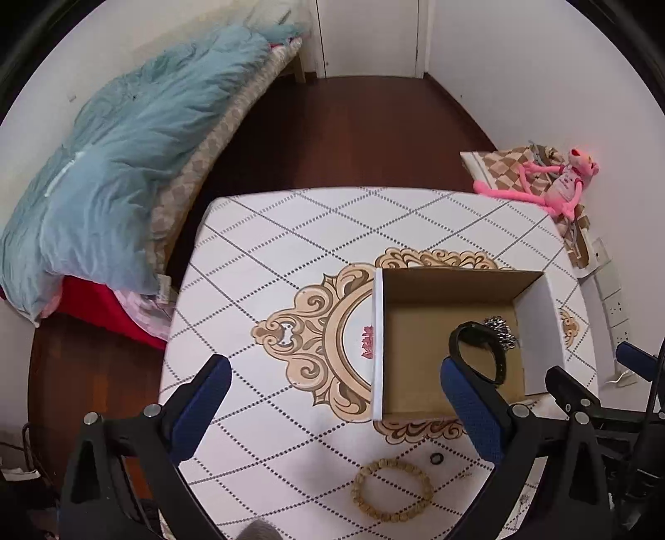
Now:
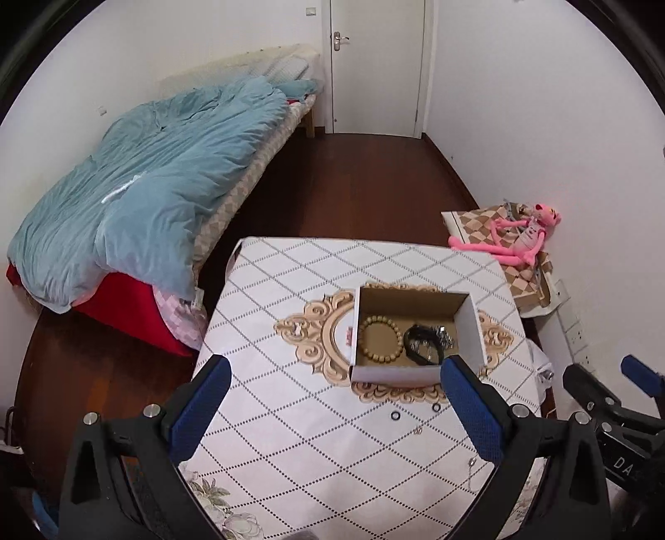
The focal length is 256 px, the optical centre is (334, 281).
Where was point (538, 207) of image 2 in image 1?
[575, 152]
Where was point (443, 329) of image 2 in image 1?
[502, 323]
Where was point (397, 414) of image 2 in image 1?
[439, 456]
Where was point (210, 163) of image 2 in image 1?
[167, 116]
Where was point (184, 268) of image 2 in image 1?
[134, 257]
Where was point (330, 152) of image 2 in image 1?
[323, 97]
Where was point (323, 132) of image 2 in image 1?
[314, 77]
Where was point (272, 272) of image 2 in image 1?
[248, 245]
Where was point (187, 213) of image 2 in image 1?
[133, 183]
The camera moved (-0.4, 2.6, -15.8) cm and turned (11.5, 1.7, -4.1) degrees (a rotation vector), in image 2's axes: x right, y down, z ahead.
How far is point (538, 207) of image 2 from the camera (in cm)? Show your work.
In image 1: (575, 152)
Lens distortion: too large to triangulate
Estimated depth ≈ 65.4 cm
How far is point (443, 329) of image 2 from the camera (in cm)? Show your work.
In image 1: (502, 323)
Lens distortion: too large to triangulate
Estimated depth ≈ 38.6 cm
